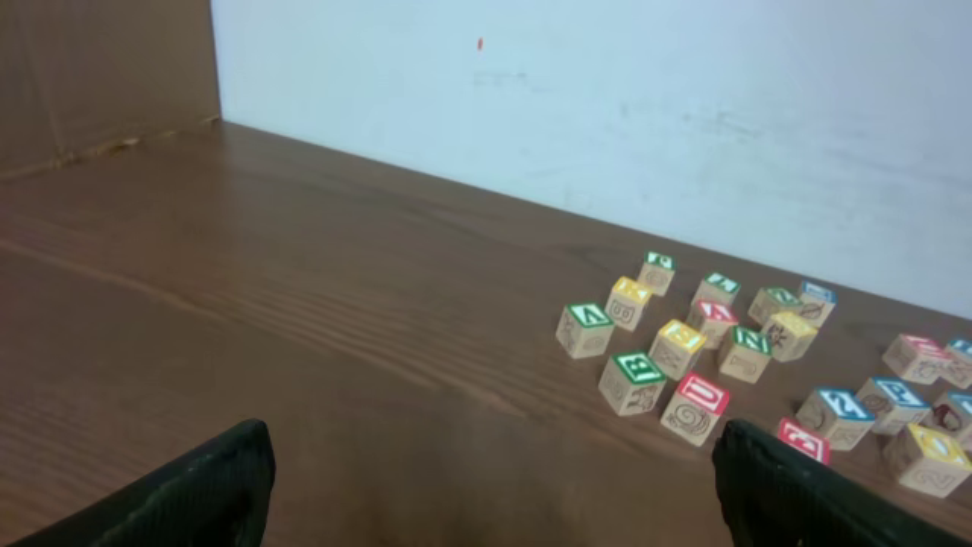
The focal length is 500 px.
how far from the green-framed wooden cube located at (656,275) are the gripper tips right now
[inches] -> 16.3 inches
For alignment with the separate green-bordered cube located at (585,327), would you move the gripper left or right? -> Right
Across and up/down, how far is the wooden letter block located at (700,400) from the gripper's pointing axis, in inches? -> Right 5.4 inches / down 5.6 inches
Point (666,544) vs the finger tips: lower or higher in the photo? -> Lower
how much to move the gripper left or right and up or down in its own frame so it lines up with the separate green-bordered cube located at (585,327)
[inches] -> Right 2.8 inches / down 4.9 inches
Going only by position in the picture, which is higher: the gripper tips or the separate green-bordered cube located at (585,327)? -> The separate green-bordered cube located at (585,327)
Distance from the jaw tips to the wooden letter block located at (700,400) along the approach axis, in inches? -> 7.1 inches
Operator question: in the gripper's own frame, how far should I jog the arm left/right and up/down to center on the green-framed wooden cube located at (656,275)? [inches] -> Right 6.3 inches / down 5.4 inches
